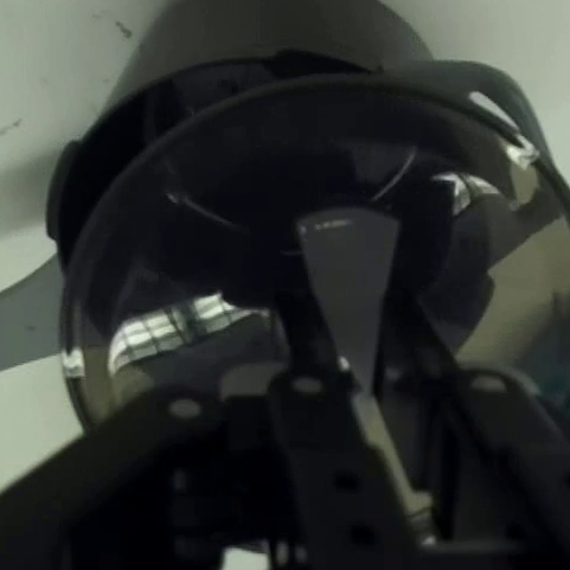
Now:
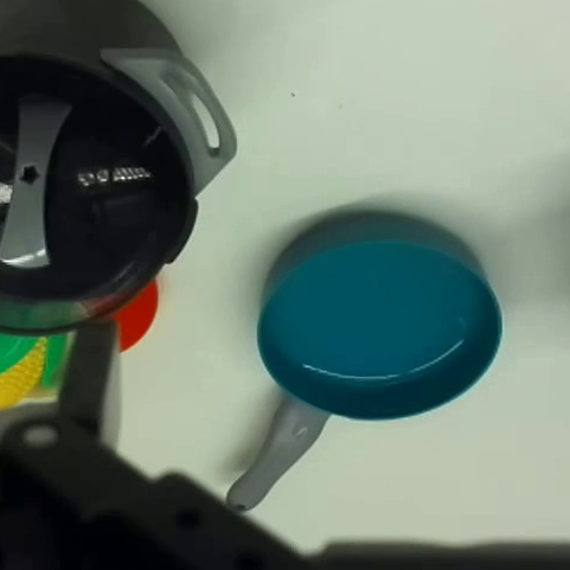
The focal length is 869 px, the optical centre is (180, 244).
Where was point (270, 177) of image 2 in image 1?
hidden
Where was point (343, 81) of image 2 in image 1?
out of view
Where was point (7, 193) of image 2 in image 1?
hidden
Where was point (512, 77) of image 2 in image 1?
out of view
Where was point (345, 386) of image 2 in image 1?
out of view
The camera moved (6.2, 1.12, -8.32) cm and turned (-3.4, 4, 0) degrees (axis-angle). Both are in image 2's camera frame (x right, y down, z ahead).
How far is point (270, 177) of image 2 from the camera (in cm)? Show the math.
Match in image 1: hidden, so can't triangulate
Estimated depth ~ 40.1 cm
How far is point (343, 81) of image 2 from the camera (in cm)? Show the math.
Match in image 1: out of view, so can't triangulate
Estimated depth ~ 37.2 cm
